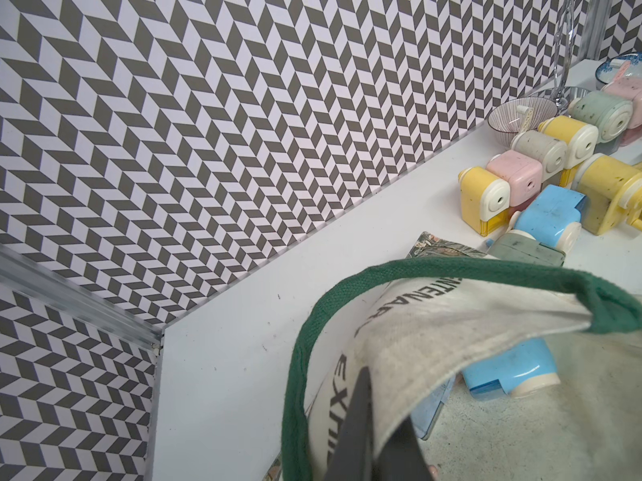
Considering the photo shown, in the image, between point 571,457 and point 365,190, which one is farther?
point 365,190

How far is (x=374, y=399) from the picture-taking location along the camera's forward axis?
0.07 metres

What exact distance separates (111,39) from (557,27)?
0.90 metres

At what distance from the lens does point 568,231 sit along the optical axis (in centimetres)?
31.7

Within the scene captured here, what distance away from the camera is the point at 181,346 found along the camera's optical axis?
1.754 ft

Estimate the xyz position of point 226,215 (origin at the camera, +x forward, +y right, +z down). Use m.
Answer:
(0.566, -0.184, -0.045)

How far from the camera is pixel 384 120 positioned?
1.885 ft

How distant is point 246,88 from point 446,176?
18.16 inches

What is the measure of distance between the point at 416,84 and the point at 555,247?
41.2 cm

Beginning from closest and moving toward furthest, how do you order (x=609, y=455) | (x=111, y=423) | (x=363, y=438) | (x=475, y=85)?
(x=363, y=438)
(x=609, y=455)
(x=111, y=423)
(x=475, y=85)

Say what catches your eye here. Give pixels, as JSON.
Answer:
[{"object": "green strap", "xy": [301, 374]}]

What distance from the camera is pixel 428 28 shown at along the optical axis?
50.4 cm

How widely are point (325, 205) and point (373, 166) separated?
142mm

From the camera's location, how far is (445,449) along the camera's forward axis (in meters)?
0.27

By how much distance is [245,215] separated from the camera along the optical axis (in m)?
0.58

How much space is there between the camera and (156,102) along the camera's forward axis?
436 mm

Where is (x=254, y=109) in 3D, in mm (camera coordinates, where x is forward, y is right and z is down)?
(483, -110, -210)

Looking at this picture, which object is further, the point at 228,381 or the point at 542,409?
the point at 228,381
